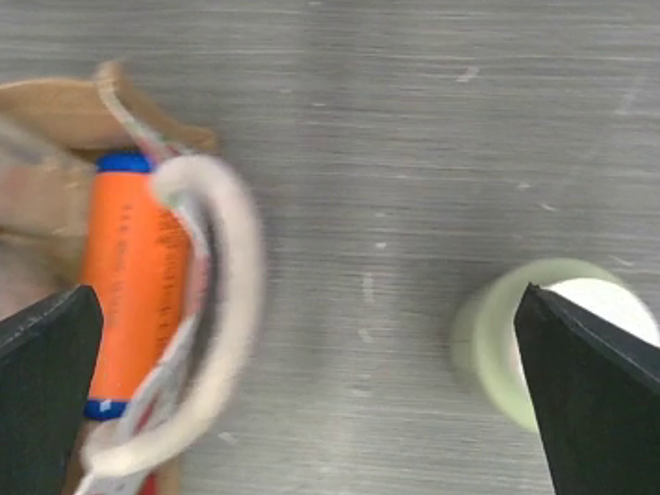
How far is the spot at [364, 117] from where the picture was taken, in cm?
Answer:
42.4 cm
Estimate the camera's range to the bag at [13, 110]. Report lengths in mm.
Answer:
308 mm
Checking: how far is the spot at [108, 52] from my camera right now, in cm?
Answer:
44.3 cm
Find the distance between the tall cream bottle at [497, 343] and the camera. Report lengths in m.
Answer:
0.277 m
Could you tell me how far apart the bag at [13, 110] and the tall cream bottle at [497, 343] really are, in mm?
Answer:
223 mm
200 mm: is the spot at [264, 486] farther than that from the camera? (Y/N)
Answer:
Y
